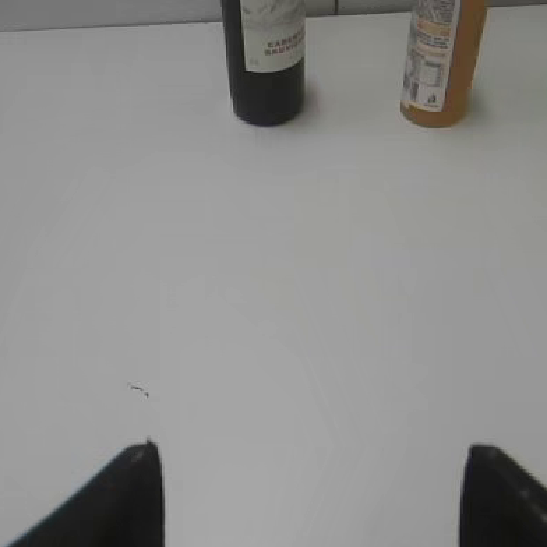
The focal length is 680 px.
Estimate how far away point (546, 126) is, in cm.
54.9
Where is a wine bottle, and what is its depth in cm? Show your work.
Pixel: (264, 28)
Edge pixels: (228, 62), (303, 62)
Apparent span = 303 - 228 = 75 px
True span: about 5.7 cm
Distance = focal length * true span / apparent span = 680 * 5.7 / 75 = 51.7 cm
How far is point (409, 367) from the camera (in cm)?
39.7
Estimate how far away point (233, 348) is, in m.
0.408
